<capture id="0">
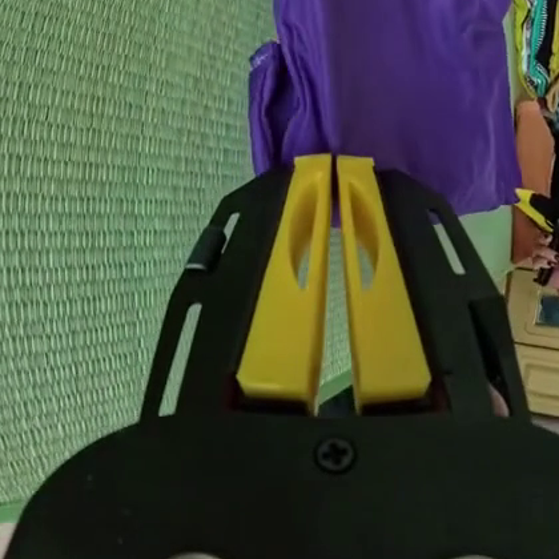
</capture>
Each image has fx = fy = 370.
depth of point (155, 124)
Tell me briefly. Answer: 0.185 meters, roughly.
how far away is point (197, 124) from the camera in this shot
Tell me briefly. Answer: Depth: 0.202 meters.
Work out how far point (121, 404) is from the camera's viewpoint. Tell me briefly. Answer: I'd estimate 0.206 meters.
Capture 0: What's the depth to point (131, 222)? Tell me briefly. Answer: 0.190 meters from the camera.
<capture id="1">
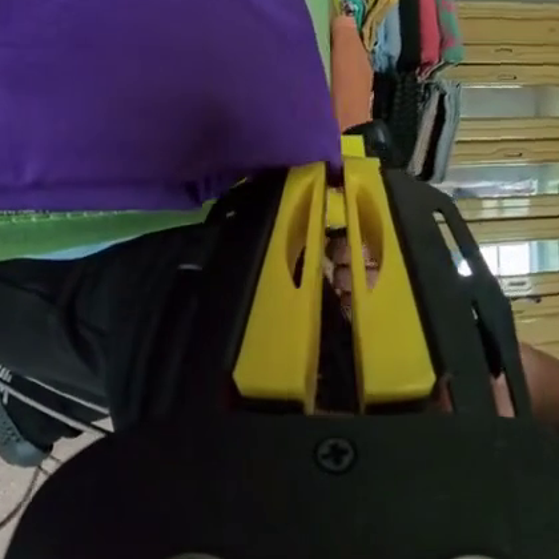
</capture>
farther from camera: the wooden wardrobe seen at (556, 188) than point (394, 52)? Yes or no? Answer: yes
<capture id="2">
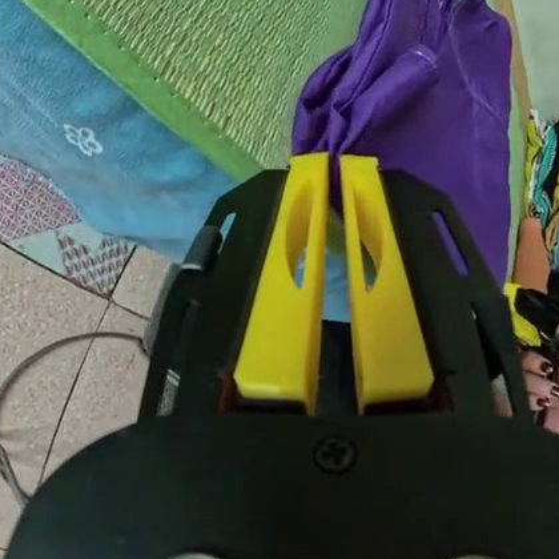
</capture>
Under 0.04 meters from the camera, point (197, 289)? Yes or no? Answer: no
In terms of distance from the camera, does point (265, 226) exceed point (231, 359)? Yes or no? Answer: yes
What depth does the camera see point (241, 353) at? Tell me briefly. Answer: Its depth is about 0.075 meters.
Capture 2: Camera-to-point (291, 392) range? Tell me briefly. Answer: 0.071 meters or so.
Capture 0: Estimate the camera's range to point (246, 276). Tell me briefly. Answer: Around 0.087 meters.
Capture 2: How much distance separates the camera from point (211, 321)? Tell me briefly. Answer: Roughly 0.080 meters.
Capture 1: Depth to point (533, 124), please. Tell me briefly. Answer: Roughly 1.429 meters.
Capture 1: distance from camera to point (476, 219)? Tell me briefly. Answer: Depth: 1.645 meters.
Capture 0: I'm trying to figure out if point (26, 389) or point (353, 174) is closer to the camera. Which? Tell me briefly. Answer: Point (353, 174) is closer.
